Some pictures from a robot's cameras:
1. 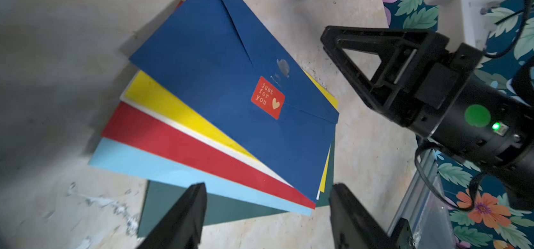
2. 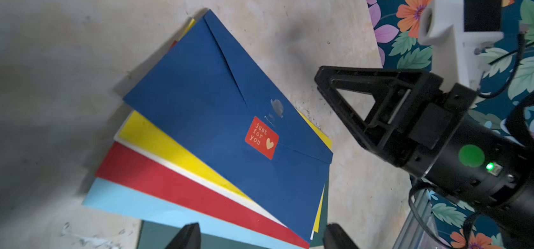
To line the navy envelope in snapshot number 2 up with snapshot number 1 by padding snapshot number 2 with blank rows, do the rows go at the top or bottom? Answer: Bottom.
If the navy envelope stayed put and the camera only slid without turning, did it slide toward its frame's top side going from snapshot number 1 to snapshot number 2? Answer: Yes.
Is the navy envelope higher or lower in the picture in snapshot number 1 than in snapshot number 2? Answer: Higher.
